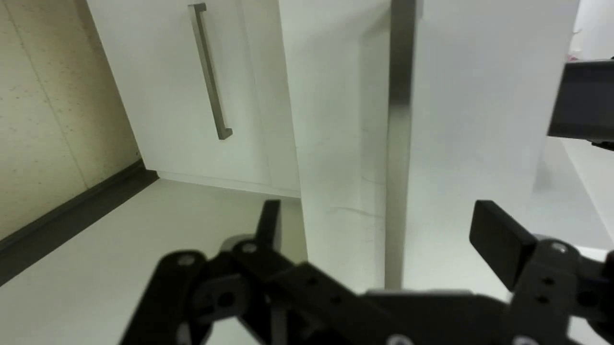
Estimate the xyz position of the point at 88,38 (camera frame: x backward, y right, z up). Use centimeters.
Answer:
(-85.6, -53.6, 33.0)

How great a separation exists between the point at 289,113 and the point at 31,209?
654 mm

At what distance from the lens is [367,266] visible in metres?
0.637

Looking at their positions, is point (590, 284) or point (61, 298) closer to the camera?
point (590, 284)

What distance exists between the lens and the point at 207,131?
741mm

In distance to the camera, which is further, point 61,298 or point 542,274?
point 61,298

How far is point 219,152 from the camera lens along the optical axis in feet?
2.481

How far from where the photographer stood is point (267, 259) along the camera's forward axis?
109 mm

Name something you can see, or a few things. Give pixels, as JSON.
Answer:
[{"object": "slim silver bar handle", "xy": [399, 191]}]

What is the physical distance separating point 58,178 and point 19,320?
399 mm

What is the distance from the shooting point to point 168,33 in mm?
663

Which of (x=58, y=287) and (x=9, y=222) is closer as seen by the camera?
(x=58, y=287)

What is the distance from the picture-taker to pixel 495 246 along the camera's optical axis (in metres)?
0.140

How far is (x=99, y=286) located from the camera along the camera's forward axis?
60.0cm

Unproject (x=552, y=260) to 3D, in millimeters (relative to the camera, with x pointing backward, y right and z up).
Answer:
(-107, 74, -26)

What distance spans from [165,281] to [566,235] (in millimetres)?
643

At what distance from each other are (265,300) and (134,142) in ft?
3.387

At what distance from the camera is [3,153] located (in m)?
0.740
